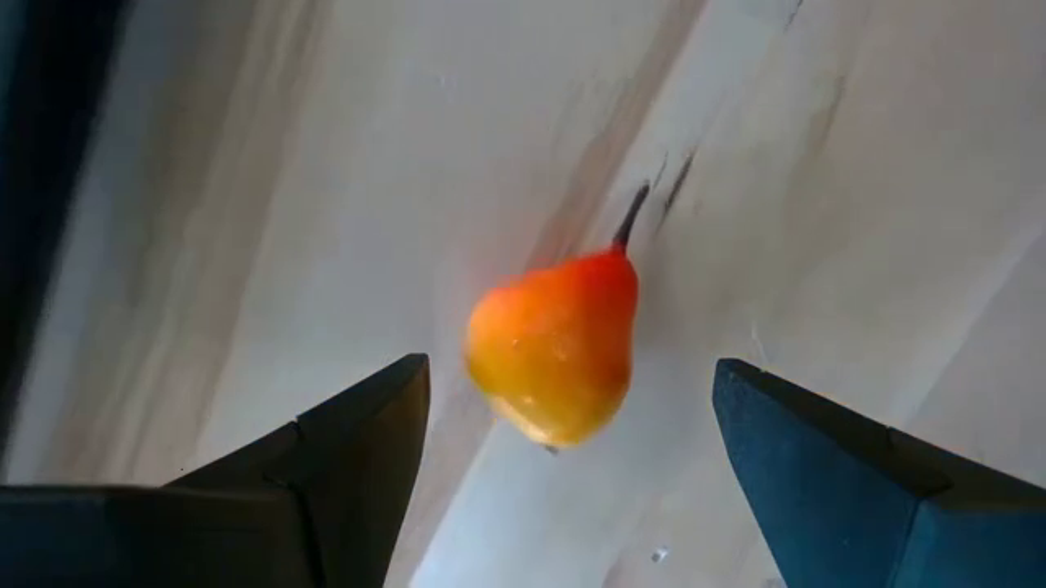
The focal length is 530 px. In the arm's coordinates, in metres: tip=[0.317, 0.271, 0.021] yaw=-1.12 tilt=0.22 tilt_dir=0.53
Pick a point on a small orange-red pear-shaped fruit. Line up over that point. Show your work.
Small orange-red pear-shaped fruit: at (556, 353)
Where the gripper would land: (575, 390)
Gap right in the picture ≈ -0.005 m
Gap up in the picture ≈ 0.013 m
Picture right, in the arm's axes = (cos(yaw), sin(yaw)) = (cos(-1.12), sin(-1.12)) = (0.436, -0.900)
Picture up, in the arm's axes = (-sin(yaw), cos(yaw)) = (0.900, 0.436)
Move = gap right × picture right + gap up × picture up = -0.005 × (0.436, -0.900) + 0.013 × (0.900, 0.436) = (0.010, 0.010) m
New position = tip + move = (0.317, 0.271) + (0.010, 0.010) = (0.327, 0.281) m
Distance to move = √(0.010² + 0.010²) = 0.014 m
Lined up to begin with (within 0.02 m)? 0.014 < 0.02, so yes
